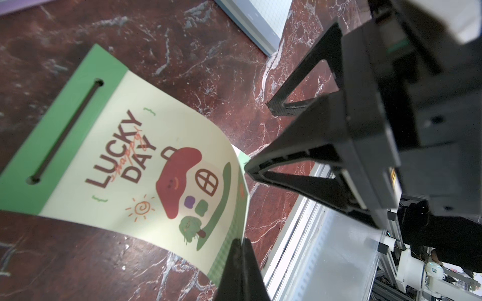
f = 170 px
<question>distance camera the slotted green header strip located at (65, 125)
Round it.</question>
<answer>approx. 4 inches</answer>
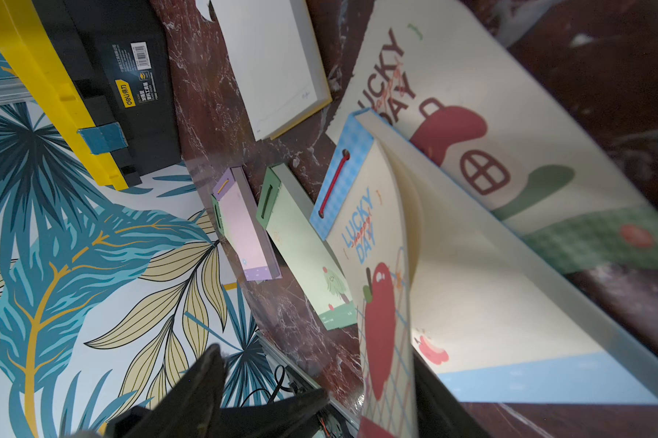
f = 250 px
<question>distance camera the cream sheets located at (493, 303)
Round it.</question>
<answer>approx. 4 inches</answer>
